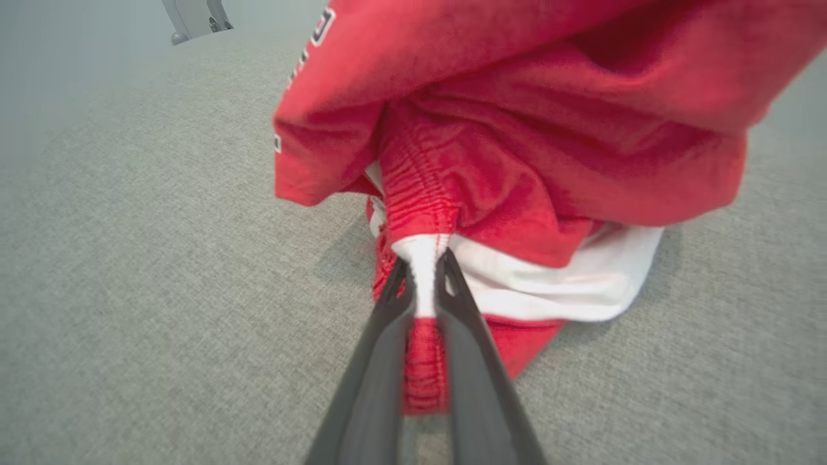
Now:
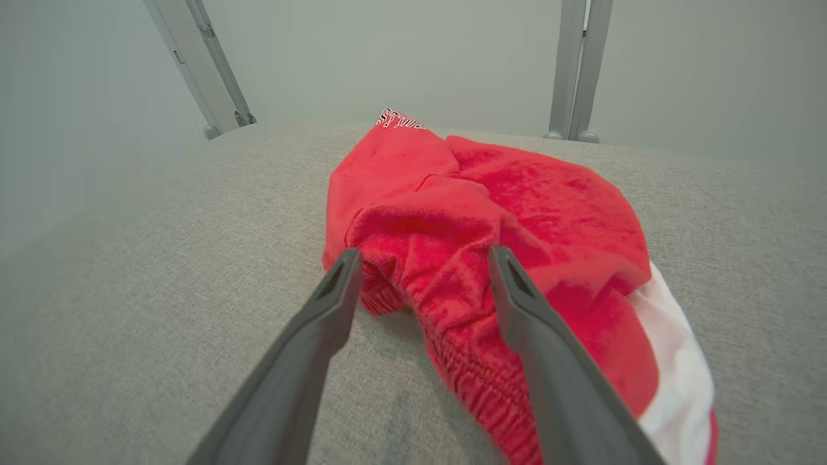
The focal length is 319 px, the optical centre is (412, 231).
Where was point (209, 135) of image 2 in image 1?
[175, 43]
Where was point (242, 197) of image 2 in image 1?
[194, 134]
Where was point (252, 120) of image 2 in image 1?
[228, 27]
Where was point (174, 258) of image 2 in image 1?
[85, 223]
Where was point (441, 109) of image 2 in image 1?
hidden
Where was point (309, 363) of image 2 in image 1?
on the gripper
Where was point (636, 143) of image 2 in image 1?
hidden
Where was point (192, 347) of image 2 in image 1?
[91, 394]
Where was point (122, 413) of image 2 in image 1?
out of view
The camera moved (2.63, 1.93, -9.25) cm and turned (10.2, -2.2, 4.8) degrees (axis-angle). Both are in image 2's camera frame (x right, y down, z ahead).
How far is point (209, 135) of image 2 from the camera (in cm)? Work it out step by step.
In image 1: (175, 43)
Lens distortion: too large to triangulate
Depth: about 101.6 cm
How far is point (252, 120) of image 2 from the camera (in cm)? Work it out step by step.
In image 1: (228, 27)
Lens distortion: small
With the camera's turn undone = (228, 27) rotated by (-10.2, 2.2, -4.8) degrees = (246, 116)
Disparity in x = 246 - 252 = -6 px, too small to triangulate
Depth: about 111.2 cm
